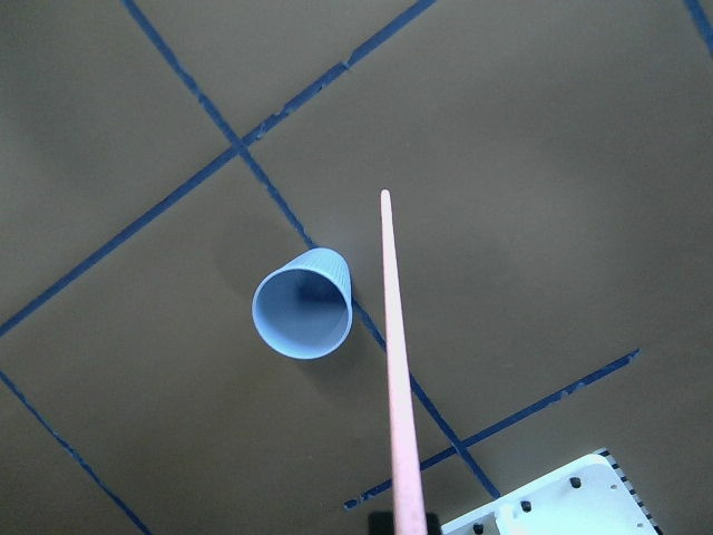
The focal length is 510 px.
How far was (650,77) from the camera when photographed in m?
0.446

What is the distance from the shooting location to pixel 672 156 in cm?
46.2

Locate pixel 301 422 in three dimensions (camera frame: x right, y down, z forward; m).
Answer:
(-0.064, 0.177, 0.579)

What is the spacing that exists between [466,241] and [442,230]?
0.025 meters

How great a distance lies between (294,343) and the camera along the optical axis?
45.1cm

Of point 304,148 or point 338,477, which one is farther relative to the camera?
point 338,477

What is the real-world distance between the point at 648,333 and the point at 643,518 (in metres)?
0.217

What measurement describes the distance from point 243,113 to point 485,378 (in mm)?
361

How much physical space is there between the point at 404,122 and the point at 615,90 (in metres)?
0.186

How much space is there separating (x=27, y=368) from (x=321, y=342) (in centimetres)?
37.9

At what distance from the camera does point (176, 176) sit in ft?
1.674

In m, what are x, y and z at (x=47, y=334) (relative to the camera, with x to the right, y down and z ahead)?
(-0.348, 0.077, 0.577)

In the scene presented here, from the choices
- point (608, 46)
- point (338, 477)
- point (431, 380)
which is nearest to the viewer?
point (608, 46)

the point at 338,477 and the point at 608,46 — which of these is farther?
the point at 338,477

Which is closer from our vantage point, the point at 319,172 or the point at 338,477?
the point at 319,172

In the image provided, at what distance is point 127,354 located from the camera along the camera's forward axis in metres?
0.574

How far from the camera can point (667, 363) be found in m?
0.519

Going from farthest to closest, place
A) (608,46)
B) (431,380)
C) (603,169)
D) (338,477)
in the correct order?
(338,477) > (431,380) > (603,169) > (608,46)

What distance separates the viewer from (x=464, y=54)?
1.491ft

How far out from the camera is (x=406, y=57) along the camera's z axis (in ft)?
1.508

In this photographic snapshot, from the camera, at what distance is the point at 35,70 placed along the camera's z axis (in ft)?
1.617

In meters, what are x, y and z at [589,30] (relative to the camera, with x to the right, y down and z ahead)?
(0.199, -0.201, 0.440)

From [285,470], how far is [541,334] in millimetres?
328
